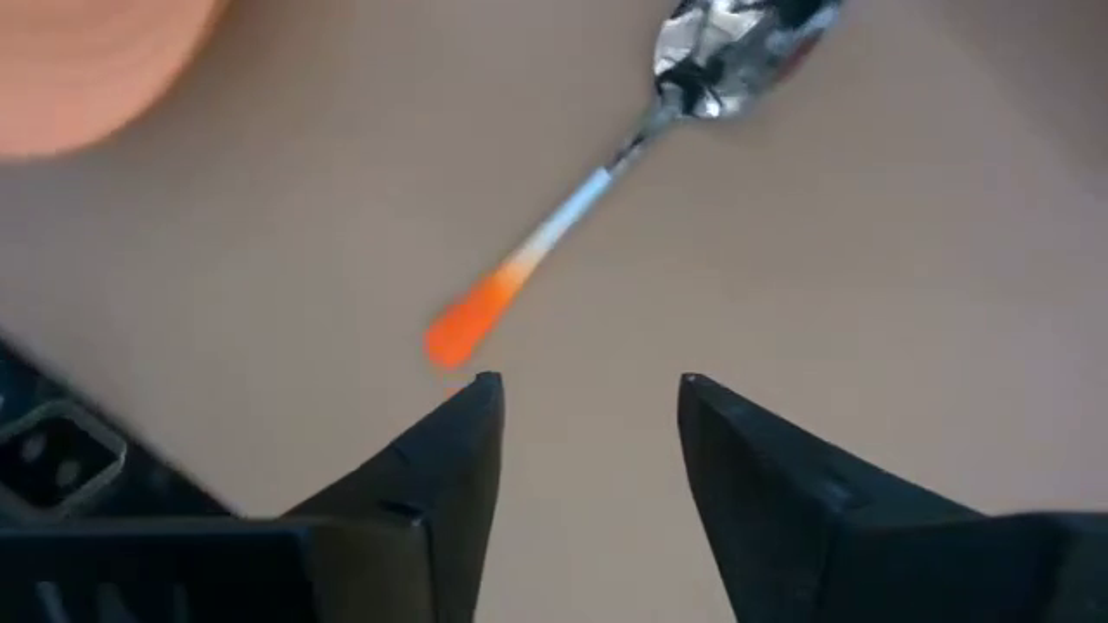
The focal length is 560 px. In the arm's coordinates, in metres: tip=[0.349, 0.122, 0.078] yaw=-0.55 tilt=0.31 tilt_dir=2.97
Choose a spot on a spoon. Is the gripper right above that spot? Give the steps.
Spoon: pixel (589, 199)
Where the gripper would land: (658, 257)
Gap right in the image ≈ -0.022 m
Gap up in the image ≈ 0.018 m
Image right, in the arm's axes = (cos(yaw), sin(yaw)) = (cos(-0.55), sin(-0.55)) = (0.853, -0.523)
Image up, in the arm's axes = (-sin(yaw), cos(yaw)) = (0.523, 0.853)
Move = gap right · image right + gap up · image up = -0.022 · (0.853, -0.523) + 0.018 · (0.523, 0.853) = (-0.009, 0.027) m
Goal = tip + move = (0.349, 0.122) + (-0.009, 0.027) = (0.340, 0.149) m
Length of the move = √((-0.009)² + 0.027²) = 0.028 m
Lined up (within 0.02 m)? 0.028 ≥ 0.02, so no
